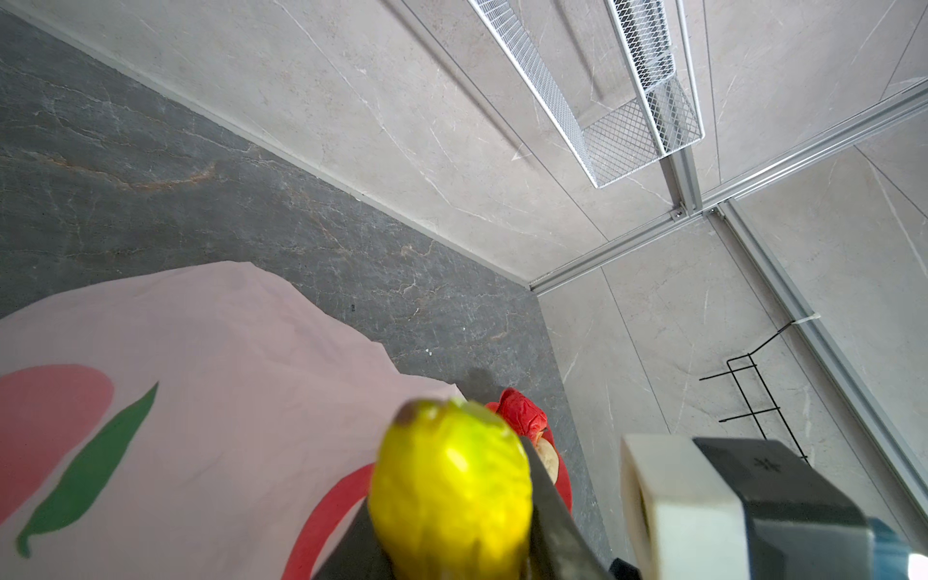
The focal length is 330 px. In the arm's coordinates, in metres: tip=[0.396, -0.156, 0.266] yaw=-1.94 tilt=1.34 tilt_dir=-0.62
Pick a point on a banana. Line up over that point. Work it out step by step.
Banana: pixel (451, 486)
Spot straight below the gripper: (179, 550)
Offset right in the image ≈ -0.027 m, after correcting for the viewing angle (in raw pixels, the point is right of the landing spot)
Offset up in the image ≈ -0.014 m, after correcting for the viewing angle (in raw pixels, the point is above the landing spot)
Image right, in the arm's axes = (cos(yaw), sin(yaw)) = (cos(-1.94), sin(-1.94)) = (-0.361, -0.933)
Image up, in the arm's axes = (-sin(yaw), cos(yaw)) = (0.933, -0.361)
Move = offset right × image right + offset up × image up = -0.027 × (-0.361, -0.933) + (-0.014) × (0.933, -0.361) = (-0.003, 0.030) m
New position = tip + move = (0.396, -0.156) + (-0.003, 0.030) = (0.393, -0.126) m
Distance to move = √((-0.003)² + 0.030²) = 0.030 m
Lined up to begin with (within 0.02 m)? 0.030 ≥ 0.02, so no
